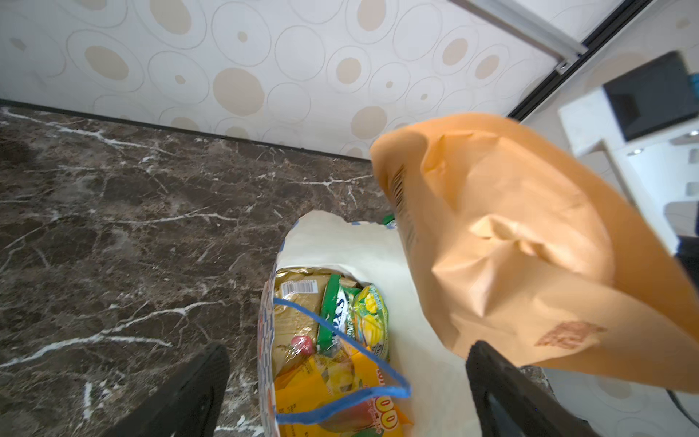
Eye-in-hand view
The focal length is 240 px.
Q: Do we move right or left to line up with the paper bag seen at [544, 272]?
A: right
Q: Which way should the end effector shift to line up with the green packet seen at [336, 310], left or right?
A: left
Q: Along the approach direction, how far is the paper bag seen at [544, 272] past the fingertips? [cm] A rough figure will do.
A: 1 cm
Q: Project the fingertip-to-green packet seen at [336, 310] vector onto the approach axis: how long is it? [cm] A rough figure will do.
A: 23 cm
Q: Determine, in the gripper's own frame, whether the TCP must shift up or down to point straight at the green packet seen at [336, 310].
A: down
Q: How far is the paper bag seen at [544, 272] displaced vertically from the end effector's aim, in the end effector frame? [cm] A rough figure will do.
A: up: 3 cm
